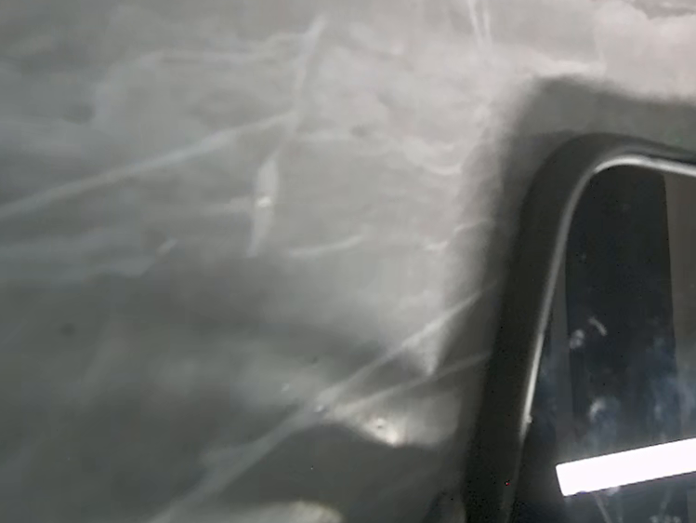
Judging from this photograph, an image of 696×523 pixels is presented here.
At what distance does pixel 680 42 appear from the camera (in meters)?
0.105

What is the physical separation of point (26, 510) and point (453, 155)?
0.209 ft

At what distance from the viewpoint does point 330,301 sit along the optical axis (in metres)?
0.092

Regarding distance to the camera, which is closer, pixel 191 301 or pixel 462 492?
pixel 191 301

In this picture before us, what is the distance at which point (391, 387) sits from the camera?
0.322 ft

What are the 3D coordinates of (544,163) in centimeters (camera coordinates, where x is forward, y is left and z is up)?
(10.0, -3.3, 1.5)

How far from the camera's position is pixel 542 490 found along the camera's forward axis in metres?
0.099

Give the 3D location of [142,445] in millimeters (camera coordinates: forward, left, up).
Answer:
(88, 23, -20)

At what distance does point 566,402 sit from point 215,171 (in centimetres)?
6.1

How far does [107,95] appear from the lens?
78mm

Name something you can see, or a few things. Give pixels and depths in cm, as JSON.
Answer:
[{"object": "phone case", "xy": [512, 324], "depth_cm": 10.0}]

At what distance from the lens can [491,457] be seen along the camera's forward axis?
0.102m

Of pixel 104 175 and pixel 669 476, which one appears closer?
pixel 104 175

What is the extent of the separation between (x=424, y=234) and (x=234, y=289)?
2.7 cm

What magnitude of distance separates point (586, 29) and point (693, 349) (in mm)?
57

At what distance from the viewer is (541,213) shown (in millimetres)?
97

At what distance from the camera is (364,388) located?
0.317ft
